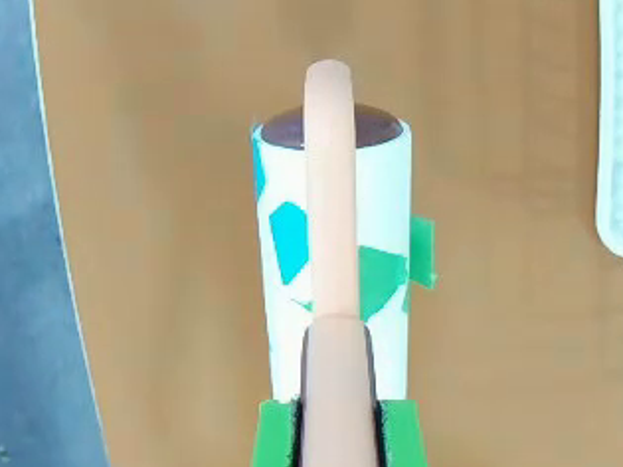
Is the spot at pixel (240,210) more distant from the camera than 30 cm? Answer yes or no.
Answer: Yes
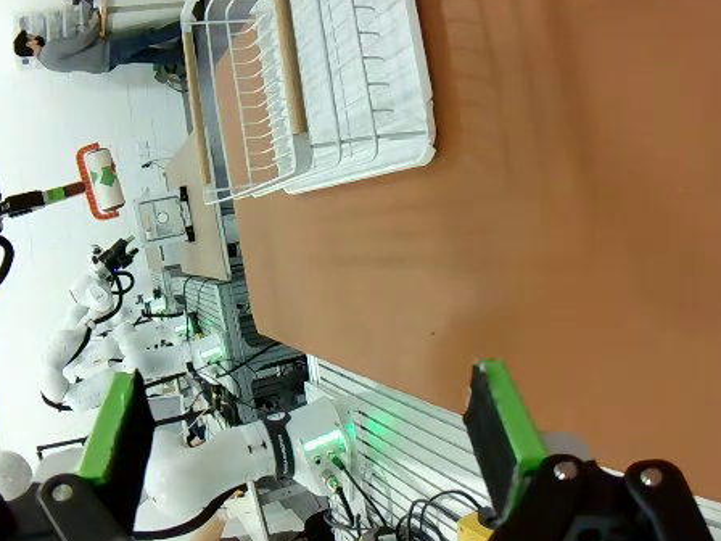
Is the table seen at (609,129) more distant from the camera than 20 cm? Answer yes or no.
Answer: Yes
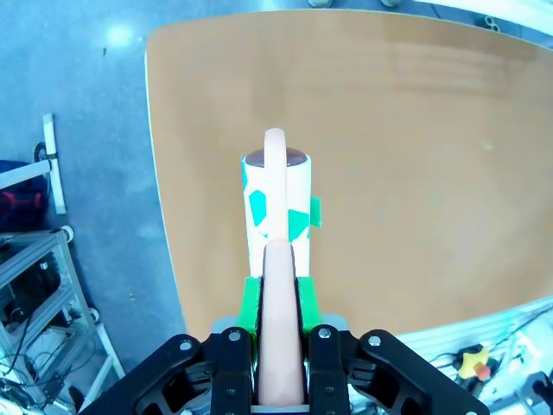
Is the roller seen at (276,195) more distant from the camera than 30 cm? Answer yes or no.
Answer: No
